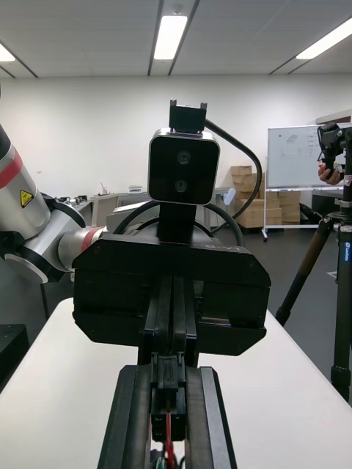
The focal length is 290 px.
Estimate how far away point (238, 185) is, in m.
5.140
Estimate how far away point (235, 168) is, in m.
5.125
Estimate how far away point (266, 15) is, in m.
3.221
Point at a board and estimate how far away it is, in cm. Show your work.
Pixel: (290, 157)
Edges: (295, 127), (296, 187)
Size in the image = √((296 - 295)² + (187 - 127)²) = 60 px
True size ≈ 92.7 cm
Depth = focal length · true size / size in the image = 290 · 92.7 / 60 = 448.1 cm
